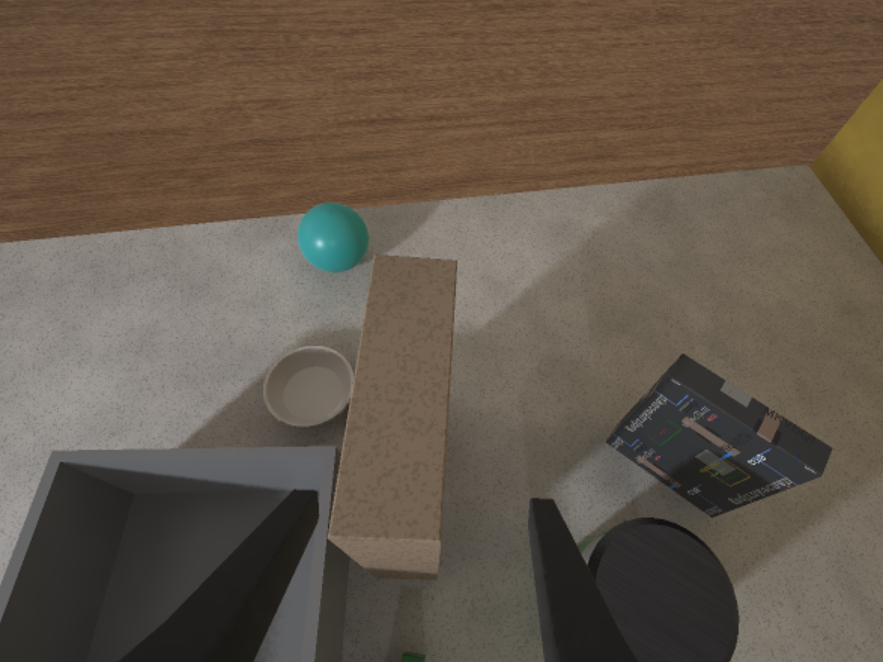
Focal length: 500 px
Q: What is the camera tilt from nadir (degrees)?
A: around 30°
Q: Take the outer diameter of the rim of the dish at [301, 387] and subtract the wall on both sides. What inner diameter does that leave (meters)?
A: around 0.061 m
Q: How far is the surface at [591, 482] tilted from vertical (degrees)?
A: around 90°
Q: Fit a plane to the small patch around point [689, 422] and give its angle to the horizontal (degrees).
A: around 90°
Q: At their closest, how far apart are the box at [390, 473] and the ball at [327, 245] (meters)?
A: around 0.118 m
